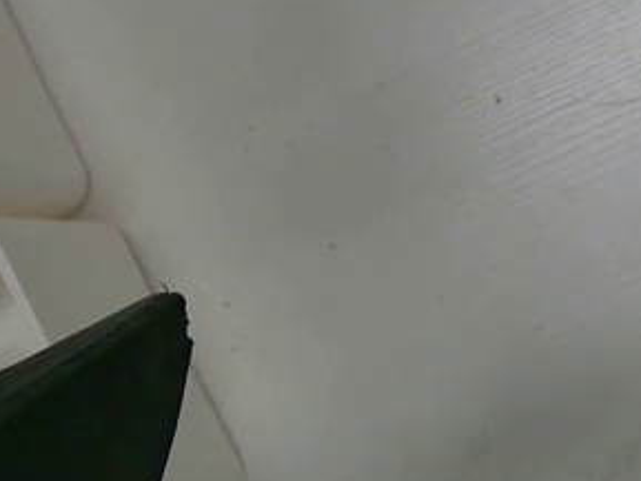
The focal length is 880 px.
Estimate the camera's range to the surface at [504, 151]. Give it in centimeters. The camera is 32.6 centimeters from the surface at [504, 151].
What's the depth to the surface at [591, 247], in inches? 12.4 inches or so.
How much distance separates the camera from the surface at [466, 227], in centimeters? Somewhere near 33.2 centimeters.
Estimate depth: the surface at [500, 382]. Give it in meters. Roughly 0.330 meters from the viewpoint.
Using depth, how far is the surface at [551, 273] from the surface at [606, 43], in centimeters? It's about 8.9 centimeters.
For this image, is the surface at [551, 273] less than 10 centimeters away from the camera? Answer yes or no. no
